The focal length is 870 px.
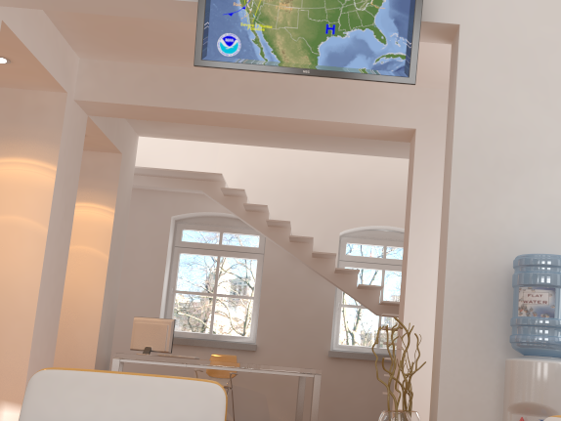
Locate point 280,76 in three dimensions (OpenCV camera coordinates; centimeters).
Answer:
(0, -124, 804)

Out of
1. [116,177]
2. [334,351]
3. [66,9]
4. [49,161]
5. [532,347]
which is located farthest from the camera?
[334,351]

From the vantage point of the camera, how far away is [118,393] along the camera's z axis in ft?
13.2

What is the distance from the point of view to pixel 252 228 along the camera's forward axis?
11.3m

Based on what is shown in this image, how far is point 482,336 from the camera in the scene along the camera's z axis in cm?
513

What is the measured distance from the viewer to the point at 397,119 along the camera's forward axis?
792 cm

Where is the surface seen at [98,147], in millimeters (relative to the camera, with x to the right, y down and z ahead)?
(-2033, -711, 9845)

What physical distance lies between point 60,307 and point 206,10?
3860 millimetres

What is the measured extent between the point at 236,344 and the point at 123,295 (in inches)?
64.9

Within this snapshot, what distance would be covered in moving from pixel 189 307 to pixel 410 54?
9.04 m

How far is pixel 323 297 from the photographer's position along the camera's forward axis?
1159 centimetres

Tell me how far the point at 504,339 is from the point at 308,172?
22.9 ft

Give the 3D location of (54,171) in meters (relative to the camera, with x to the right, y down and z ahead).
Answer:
(-1.98, -0.34, 7.75)

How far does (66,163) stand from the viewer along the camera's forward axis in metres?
8.03

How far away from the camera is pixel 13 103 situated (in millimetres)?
7876

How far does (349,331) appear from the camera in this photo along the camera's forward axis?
13574 mm

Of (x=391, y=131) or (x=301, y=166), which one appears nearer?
(x=391, y=131)

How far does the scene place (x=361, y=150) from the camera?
10476mm

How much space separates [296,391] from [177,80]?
5.01m

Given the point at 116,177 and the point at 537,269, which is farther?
the point at 116,177

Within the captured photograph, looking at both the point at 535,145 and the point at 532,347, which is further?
the point at 535,145

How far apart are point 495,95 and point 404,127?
2.52 m

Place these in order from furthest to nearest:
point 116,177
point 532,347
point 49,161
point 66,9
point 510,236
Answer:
point 116,177 > point 49,161 > point 66,9 > point 510,236 > point 532,347
